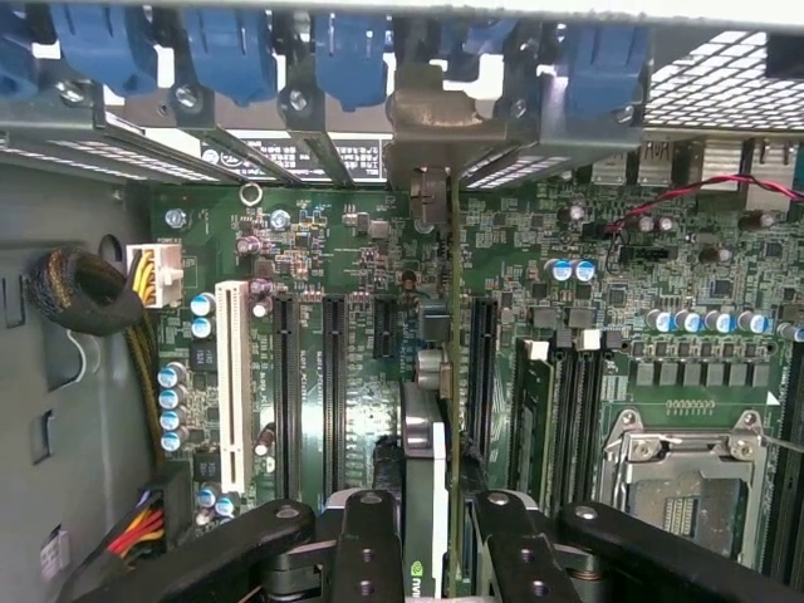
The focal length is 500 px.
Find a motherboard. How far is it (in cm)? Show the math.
Position in the image: (626, 354)
Opposite edges: (159, 339), (787, 382)
Apparent size = sqrt((787 - 159)^2 + (382 - 339)^2) = 629 px
Physical size ≈ 27.4 cm
Depth = focal length * physical size / apparent size = 500 * 27.4 / 629 = 21.8 cm
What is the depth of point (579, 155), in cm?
10.3
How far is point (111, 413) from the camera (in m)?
0.18
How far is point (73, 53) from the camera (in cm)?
7.7
